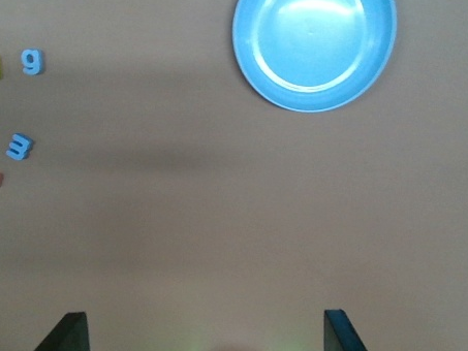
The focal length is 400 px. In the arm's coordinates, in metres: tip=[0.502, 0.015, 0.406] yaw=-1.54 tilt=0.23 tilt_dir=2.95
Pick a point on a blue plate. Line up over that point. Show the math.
Blue plate: pixel (314, 28)
Going straight down, the gripper lands at: (237, 113)
Gap right in the image: about 0.098 m
Gap up in the image: about 0.109 m
Image right, in the arm's axes = (cos(yaw), sin(yaw)) = (cos(-1.54), sin(-1.54)) = (0.031, -1.000)
Image up, in the arm's axes = (-sin(yaw), cos(yaw)) = (1.000, 0.031)
Move = gap right * image right + gap up * image up = 0.098 * (0.031, -1.000) + 0.109 * (1.000, 0.031) = (0.112, -0.095) m
Goal = tip + move = (0.502, 0.015) + (0.112, -0.095) = (0.614, -0.080) m
Distance to move = sqrt(0.112^2 + (-0.095)^2) = 0.147 m
Lined up before the move (within 0.02 m)? 0.147 >= 0.02, so no
